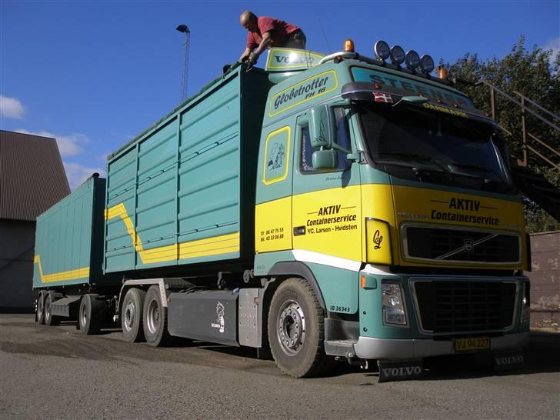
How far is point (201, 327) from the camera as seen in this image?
26.4ft

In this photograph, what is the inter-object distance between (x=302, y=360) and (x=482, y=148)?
317cm

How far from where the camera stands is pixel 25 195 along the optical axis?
106 feet

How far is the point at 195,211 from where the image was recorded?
8297mm

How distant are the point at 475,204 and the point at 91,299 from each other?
388 inches

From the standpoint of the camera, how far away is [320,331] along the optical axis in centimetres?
554

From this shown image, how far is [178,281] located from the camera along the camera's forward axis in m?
9.45

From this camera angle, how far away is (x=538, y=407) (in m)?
4.56

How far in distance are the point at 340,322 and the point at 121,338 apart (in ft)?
24.8

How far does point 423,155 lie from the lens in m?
5.70

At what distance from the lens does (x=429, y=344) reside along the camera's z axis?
5.27 m

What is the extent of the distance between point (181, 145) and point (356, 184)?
4.40m

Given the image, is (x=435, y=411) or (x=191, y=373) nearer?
(x=435, y=411)

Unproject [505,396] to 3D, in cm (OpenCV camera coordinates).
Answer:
(204, 169, 491)

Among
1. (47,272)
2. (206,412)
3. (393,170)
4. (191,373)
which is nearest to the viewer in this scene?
(206,412)

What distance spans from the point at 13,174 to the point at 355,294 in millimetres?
33145

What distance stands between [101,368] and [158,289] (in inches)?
118

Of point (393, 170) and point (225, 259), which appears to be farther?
point (225, 259)

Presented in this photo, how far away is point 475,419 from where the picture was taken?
4.16 metres

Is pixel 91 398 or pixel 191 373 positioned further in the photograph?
pixel 191 373

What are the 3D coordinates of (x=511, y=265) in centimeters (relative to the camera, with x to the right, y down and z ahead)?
(256, 62, 598)

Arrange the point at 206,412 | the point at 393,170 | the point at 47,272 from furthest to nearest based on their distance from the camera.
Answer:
the point at 47,272 → the point at 393,170 → the point at 206,412

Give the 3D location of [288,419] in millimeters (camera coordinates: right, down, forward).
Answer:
(68, 1606, 4148)
